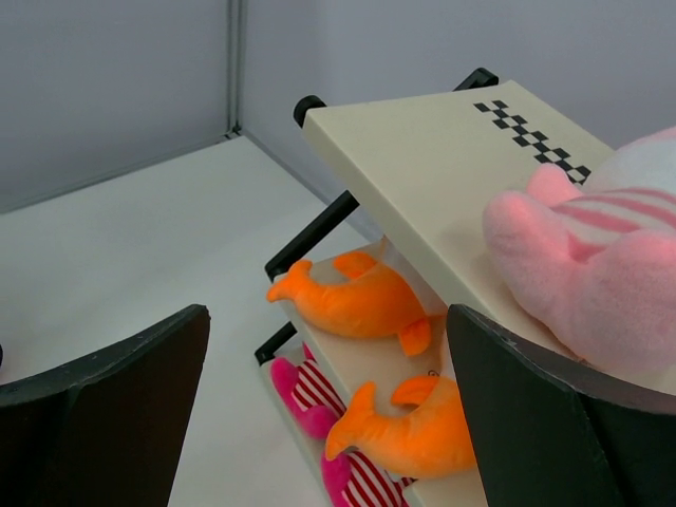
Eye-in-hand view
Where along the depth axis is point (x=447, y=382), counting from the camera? 35.0 cm.
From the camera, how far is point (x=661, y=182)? 20.0 cm.
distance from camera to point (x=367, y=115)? 30.4 cm.
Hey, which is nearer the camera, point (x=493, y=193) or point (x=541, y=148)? Point (x=493, y=193).
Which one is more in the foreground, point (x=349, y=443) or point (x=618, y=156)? Point (x=618, y=156).
